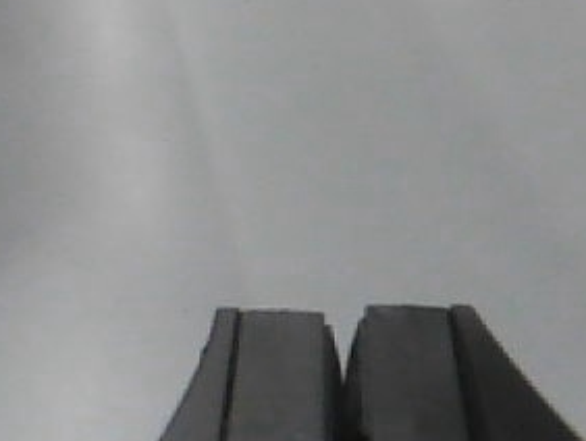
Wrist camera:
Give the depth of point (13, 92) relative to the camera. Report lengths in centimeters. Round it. 206cm.
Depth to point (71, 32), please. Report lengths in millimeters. 2272mm.
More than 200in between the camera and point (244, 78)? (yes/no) No.
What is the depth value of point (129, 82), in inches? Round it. 84in.
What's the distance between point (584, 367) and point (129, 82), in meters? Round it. 1.08m.
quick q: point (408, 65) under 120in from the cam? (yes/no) Yes.
